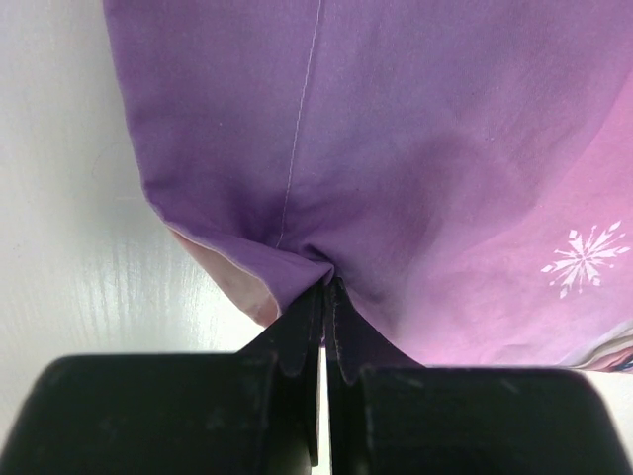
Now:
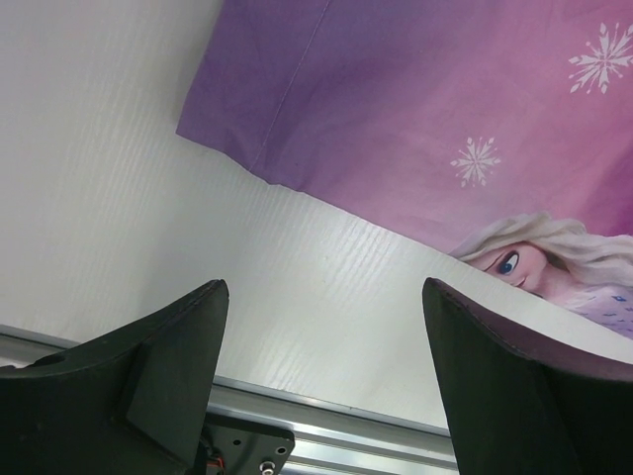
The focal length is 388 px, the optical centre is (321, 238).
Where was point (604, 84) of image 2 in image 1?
out of view
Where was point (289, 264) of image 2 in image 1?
hidden
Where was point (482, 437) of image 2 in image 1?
on the gripper
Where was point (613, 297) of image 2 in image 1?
out of view
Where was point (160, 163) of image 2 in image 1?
out of view
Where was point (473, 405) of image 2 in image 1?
on the gripper
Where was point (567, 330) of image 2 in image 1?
hidden
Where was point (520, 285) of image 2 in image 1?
hidden
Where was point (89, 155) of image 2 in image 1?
out of view
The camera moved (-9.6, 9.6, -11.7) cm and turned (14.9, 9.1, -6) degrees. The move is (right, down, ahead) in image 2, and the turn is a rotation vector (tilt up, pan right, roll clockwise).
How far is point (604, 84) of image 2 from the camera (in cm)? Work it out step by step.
Same point in image 1: out of view, so can't triangulate
Depth by eye ~ 24.2 cm
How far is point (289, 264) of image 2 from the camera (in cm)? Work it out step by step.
Same point in image 1: hidden, so can't triangulate
Depth by eye ~ 26.5 cm
